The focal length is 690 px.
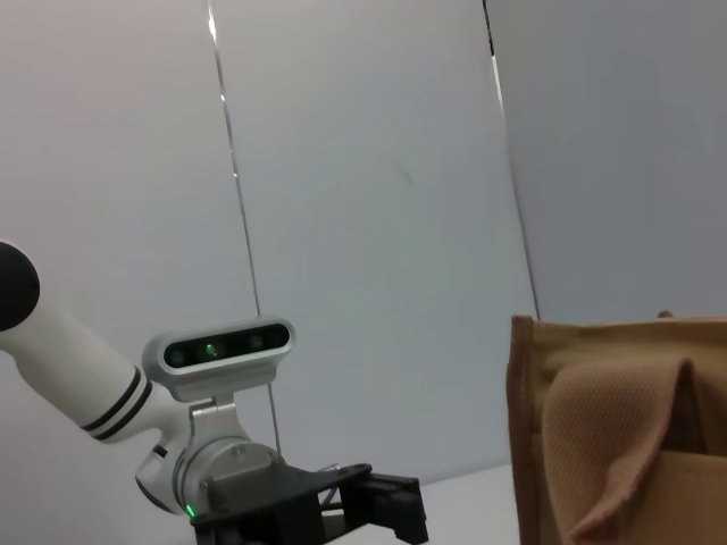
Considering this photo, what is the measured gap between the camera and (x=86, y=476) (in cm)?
78.2

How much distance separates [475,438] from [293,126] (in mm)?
488

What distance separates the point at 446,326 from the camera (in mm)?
945

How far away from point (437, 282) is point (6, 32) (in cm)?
60.0

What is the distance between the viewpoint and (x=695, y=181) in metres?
0.720

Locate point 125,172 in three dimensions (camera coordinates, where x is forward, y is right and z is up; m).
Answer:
(0.815, -0.289, 0.120)

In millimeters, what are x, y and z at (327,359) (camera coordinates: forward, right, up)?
(886, -56, -110)

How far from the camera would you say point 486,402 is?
960 millimetres

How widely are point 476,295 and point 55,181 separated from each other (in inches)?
21.78

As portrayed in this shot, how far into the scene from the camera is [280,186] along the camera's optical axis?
2.877 feet

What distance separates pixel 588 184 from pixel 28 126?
0.664 m

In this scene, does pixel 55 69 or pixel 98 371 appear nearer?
pixel 98 371

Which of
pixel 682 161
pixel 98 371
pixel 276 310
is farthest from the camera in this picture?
pixel 276 310

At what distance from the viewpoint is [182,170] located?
83.7cm

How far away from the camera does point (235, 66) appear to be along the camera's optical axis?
0.867 m

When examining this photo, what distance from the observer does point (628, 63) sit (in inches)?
30.52

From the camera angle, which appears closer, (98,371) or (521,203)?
(98,371)

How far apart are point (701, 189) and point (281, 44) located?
52.9 cm

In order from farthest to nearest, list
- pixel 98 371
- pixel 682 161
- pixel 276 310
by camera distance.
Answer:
pixel 276 310 > pixel 682 161 > pixel 98 371

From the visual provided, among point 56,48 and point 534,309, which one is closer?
point 56,48

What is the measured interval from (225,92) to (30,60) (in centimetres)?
21.9

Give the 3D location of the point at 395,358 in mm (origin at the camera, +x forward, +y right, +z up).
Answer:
(918, 33, -113)

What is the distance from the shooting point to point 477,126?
978 millimetres
